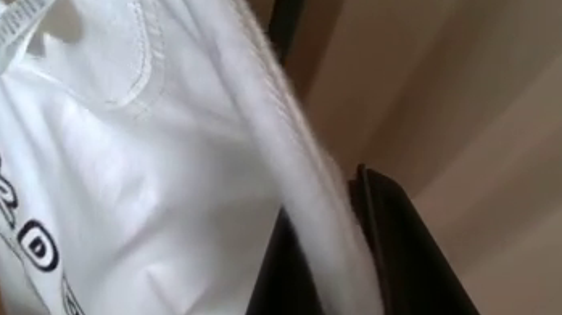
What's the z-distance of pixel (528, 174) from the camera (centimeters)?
72.5 centimeters

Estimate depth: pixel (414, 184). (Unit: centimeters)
84.7 centimeters

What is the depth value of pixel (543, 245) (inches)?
31.4 inches

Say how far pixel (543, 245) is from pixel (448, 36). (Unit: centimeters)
38.6 centimeters

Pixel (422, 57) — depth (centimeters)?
68.5 centimeters

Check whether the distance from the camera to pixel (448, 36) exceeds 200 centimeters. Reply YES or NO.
NO

